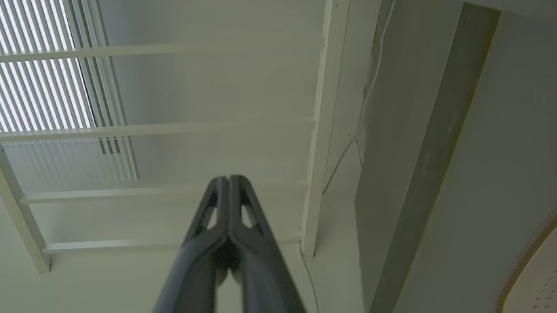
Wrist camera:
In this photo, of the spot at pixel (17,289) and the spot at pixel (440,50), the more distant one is the spot at pixel (17,289).
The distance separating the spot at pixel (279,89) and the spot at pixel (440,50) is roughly 18.0 inches.
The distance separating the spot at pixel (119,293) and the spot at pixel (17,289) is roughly 13.2 inches.
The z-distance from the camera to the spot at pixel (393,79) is 33.3 inches.
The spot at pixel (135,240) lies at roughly 38.1 inches from the camera.
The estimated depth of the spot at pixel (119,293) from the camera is 37.4 inches.
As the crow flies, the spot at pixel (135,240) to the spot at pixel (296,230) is 19.6 inches.
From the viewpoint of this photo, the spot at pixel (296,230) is 40.9 inches away.
